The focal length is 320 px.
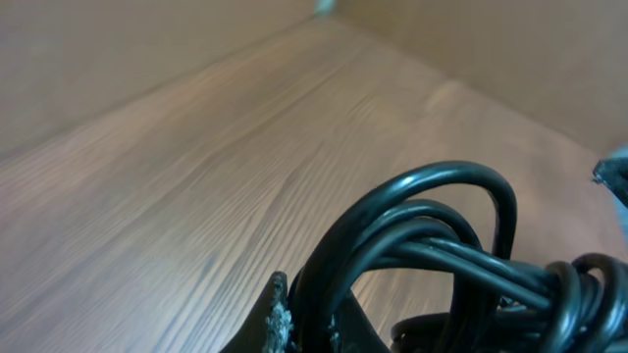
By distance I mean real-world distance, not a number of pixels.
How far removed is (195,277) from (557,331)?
0.310 metres

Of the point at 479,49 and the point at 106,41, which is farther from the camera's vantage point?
the point at 479,49

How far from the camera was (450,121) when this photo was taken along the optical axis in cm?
68.5

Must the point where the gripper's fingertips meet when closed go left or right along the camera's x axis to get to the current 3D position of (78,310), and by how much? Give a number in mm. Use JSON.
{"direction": "left", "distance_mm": 207}

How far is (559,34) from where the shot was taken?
69.1 centimetres

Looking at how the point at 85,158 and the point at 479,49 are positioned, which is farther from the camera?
the point at 479,49

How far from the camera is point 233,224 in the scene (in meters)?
0.376

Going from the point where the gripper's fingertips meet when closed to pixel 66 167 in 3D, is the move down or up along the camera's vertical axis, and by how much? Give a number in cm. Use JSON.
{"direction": "up", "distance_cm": 4.5}

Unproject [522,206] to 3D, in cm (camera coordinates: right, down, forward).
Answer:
(36.6, 5.2, 55.8)

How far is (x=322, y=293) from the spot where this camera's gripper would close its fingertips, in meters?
0.016

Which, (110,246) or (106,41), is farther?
(106,41)

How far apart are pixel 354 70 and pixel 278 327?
71.1 cm

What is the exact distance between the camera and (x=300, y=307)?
0.081m

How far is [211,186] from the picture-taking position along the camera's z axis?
0.402m

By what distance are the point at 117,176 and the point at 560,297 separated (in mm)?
418

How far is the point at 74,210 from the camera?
334 mm

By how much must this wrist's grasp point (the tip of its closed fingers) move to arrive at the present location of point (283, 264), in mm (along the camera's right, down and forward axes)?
(-35, 65, 265)

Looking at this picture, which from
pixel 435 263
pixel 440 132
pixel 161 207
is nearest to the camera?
pixel 435 263

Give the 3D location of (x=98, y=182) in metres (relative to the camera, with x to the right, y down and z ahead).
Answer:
(-0.247, 0.007, 0.362)

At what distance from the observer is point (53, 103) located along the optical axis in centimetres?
36.9

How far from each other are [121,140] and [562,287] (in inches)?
18.11

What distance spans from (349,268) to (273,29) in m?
0.731

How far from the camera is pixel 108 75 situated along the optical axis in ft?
1.353

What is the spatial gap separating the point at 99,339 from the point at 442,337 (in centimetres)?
29.1

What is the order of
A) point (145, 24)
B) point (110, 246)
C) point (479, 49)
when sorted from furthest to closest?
point (479, 49), point (145, 24), point (110, 246)

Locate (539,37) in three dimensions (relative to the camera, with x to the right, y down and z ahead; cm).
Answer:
(50.5, -31.4, 71.1)

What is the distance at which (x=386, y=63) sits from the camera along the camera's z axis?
78.4 centimetres
